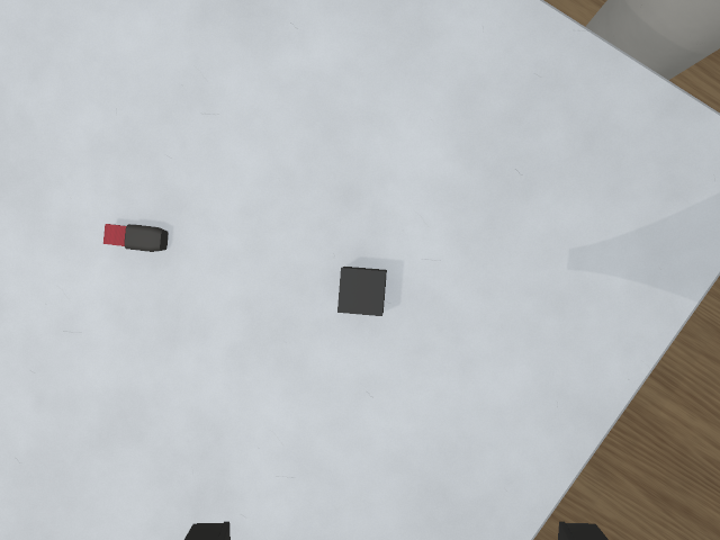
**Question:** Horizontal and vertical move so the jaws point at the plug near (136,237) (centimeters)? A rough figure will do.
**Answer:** left: 14 / up: 2

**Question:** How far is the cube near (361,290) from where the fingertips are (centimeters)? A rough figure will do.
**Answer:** 24

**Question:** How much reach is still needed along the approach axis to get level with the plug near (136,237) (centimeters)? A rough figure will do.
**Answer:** 26

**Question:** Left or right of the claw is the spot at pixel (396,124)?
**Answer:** right

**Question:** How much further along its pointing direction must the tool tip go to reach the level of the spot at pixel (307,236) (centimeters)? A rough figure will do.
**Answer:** 27

